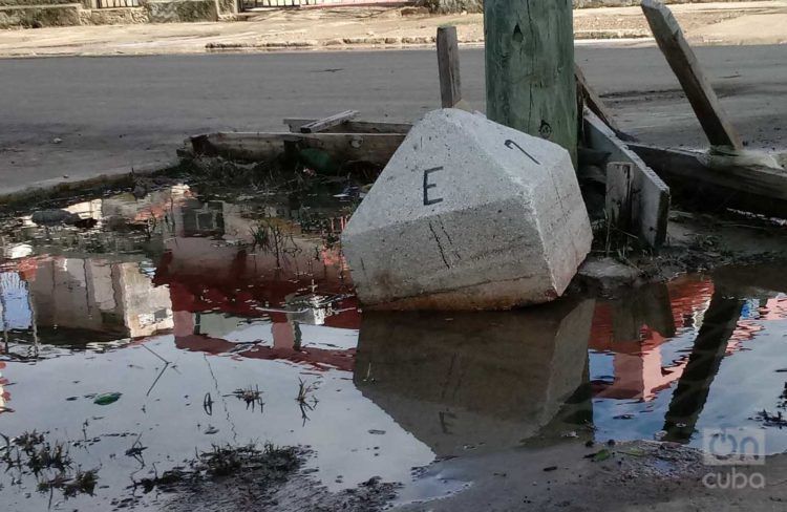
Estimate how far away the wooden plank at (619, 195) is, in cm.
526.2
